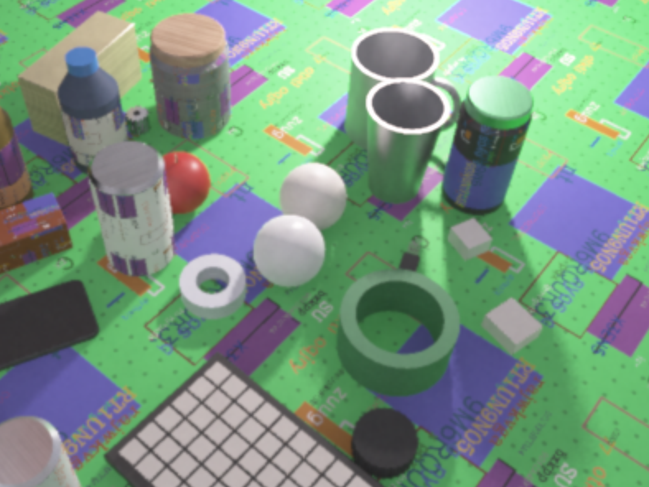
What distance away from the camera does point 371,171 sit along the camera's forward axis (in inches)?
32.30

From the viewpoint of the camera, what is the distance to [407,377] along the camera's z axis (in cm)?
67.0

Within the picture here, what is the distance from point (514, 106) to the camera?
29.09 inches

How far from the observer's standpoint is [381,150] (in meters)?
0.779

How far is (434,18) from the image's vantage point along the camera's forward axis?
3.443 ft

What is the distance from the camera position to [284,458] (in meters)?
0.635

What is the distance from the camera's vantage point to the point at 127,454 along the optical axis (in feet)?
2.059

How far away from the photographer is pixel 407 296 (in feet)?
2.395

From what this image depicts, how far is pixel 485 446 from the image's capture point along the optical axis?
671 millimetres

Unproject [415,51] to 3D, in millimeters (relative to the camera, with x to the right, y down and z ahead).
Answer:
(98, -208, 871)
